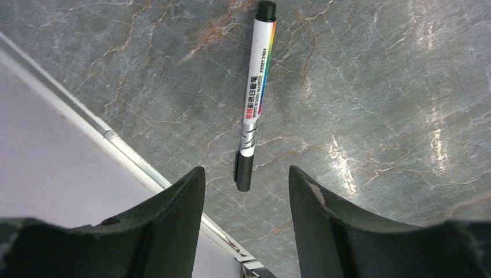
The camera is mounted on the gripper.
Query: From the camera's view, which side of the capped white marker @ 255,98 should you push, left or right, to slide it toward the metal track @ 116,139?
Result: right
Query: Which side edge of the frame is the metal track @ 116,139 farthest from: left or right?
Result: right
